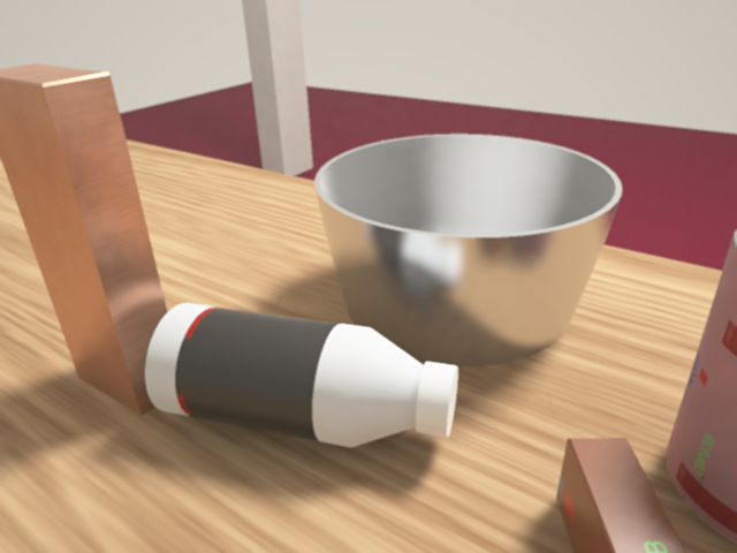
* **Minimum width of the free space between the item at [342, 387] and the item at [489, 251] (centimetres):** 2.8
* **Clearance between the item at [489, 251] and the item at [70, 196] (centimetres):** 8.8
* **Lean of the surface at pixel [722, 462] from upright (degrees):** 0
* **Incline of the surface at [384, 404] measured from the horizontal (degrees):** 69
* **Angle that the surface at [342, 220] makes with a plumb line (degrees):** 5
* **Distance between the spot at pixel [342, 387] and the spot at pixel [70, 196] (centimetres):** 13.1
